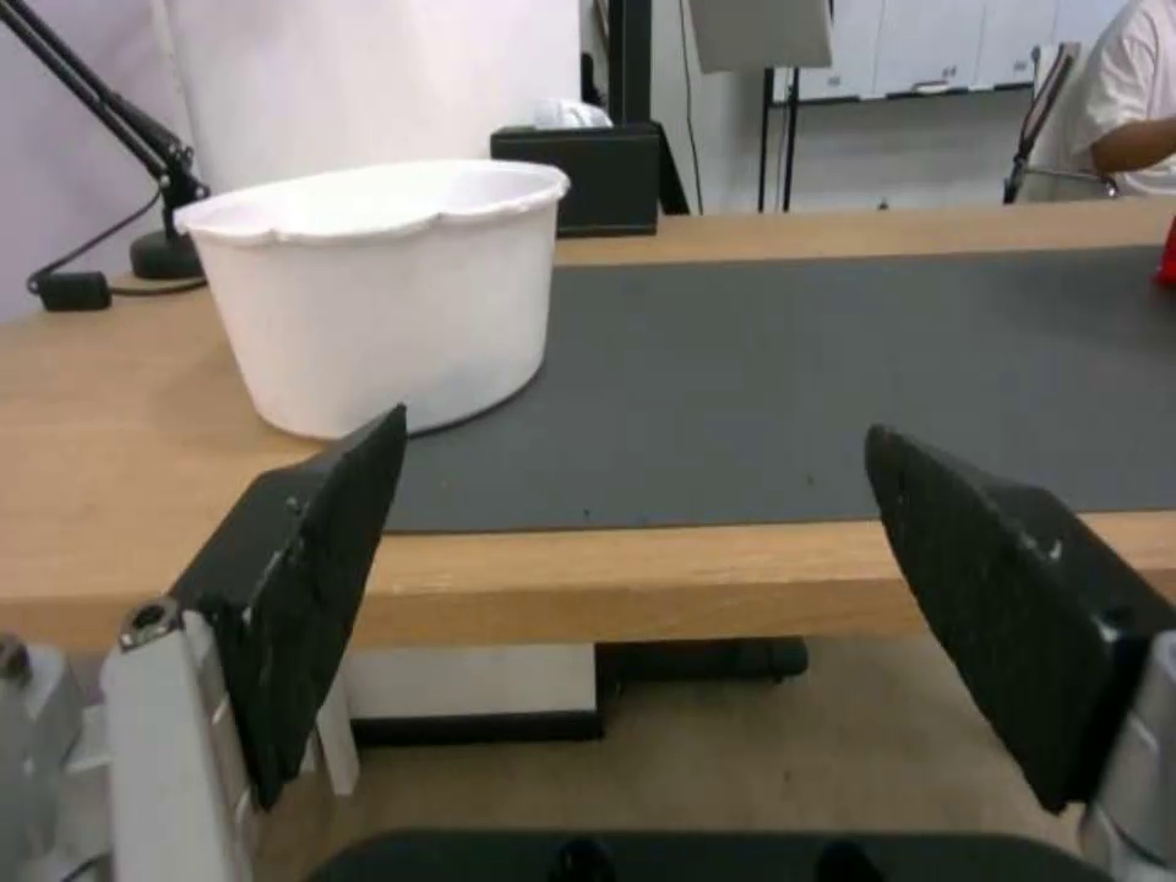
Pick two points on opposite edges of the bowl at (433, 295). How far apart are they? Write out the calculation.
Real size ≈ 18.9 cm
Endpoints: (218, 312), (550, 287)
Size in the image = √((550 - 218)² + (312 - 287)²) = 333 px
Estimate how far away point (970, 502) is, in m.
0.094
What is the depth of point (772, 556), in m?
0.261
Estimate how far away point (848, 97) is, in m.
2.651
